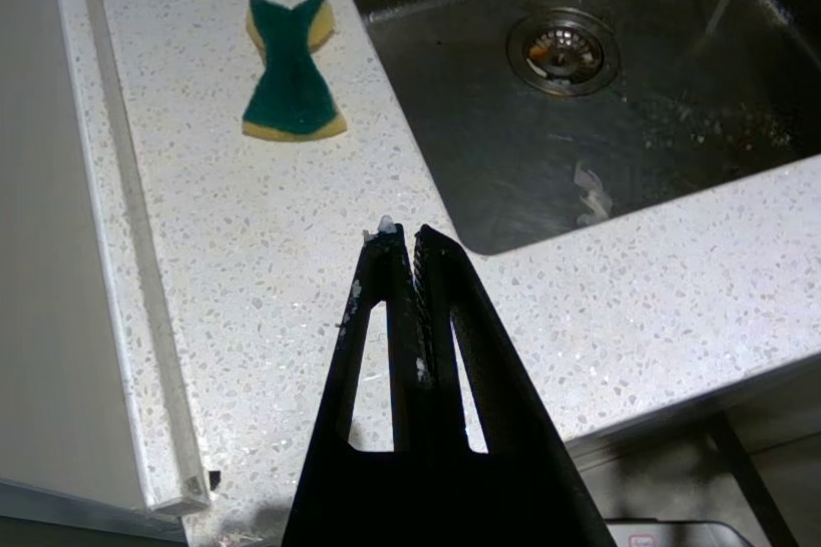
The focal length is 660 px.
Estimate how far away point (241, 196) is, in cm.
34.8
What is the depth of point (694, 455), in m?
1.024
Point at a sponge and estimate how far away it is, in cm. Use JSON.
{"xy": [294, 113], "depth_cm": 36.1}
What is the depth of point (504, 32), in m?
0.674
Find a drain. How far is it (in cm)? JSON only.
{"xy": [560, 46], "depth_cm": 66.4}
